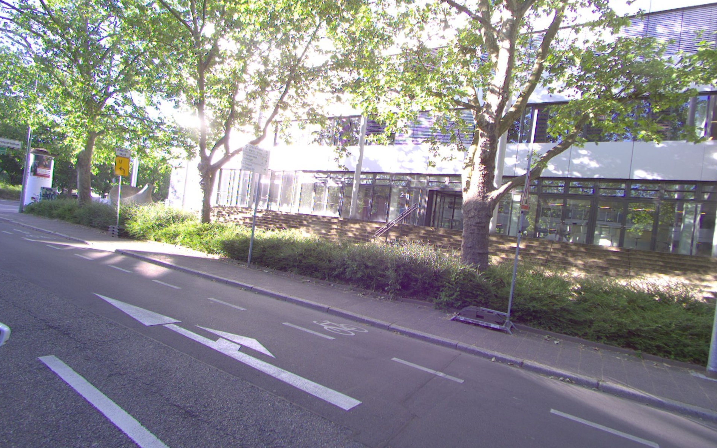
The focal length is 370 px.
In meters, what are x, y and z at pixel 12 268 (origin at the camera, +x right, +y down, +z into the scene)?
(-6.75, 0.84, 7.28)

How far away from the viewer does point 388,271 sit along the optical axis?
921 centimetres

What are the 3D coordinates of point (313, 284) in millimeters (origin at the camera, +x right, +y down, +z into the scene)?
(-1179, 1539, 9774)

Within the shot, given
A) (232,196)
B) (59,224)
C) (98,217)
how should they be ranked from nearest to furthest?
(98,217) < (59,224) < (232,196)

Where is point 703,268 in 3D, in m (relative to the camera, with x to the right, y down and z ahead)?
(11.24, 1.39, 12.04)

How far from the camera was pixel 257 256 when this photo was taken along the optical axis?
37.5 ft

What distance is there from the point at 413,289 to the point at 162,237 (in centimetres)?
1012

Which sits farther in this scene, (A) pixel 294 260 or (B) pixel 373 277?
(A) pixel 294 260

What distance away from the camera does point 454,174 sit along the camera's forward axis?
21596 mm

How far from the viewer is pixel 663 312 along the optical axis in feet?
22.3

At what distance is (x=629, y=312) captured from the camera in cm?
710

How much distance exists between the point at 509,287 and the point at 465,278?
93 cm

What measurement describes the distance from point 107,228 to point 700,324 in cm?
2016

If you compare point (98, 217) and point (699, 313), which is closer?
point (699, 313)

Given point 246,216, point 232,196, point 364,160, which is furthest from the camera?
point 232,196

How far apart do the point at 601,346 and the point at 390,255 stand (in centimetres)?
468

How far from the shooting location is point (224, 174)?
33.5 meters

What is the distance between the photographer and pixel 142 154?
21.8 metres

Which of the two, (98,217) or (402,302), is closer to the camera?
(402,302)

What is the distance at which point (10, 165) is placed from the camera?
48431 millimetres

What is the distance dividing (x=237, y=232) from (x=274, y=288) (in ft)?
15.1

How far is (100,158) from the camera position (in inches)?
821

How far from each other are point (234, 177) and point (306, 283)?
999 inches
